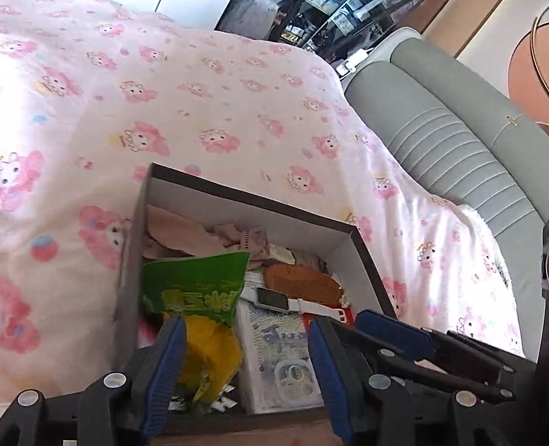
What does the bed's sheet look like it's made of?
Soft fabric

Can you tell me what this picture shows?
A robot gripper is positioned over an open box of assorted small items on a bed with a pink cartoon-patterned sheet.

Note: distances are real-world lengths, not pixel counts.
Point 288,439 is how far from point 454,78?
~1312 millimetres.

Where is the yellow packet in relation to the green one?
The yellow packet is just below the green one, inside the box.

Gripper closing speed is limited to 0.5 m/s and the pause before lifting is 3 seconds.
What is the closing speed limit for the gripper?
0.5 m/s

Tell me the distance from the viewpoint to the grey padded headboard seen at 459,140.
~881 millimetres.

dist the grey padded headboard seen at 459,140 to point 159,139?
~936 millimetres.

